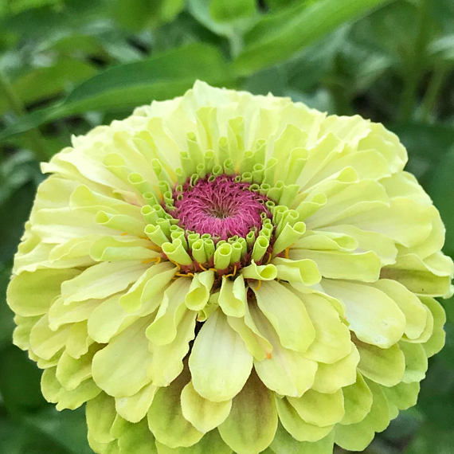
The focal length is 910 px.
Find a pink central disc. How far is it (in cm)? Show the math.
Location: (219, 208)
Opposite edges: (174, 205), (267, 210)
Apparent span = √((267 − 174)² + (210 − 205)²) = 93 px
True span ≈ 1.9 cm
Depth = focal length × true span / apparent span = 910 × 1.9 / 93 = 18.6 cm
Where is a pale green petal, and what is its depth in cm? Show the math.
Location: (219, 360)
Opposite edges: (217, 310), (221, 401)
Apparent span = √((221 − 217)² + (401 − 310)²) = 91 px
True span ≈ 1.7 cm
Depth = focal length × true span / apparent span = 910 × 1.7 / 91 = 17.0 cm
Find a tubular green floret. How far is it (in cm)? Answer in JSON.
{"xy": [288, 236], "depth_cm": 17.5}
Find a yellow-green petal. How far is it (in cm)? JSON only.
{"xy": [203, 409], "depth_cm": 16.5}
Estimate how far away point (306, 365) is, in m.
0.165
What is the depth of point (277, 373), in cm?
16.6
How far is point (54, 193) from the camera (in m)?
0.195
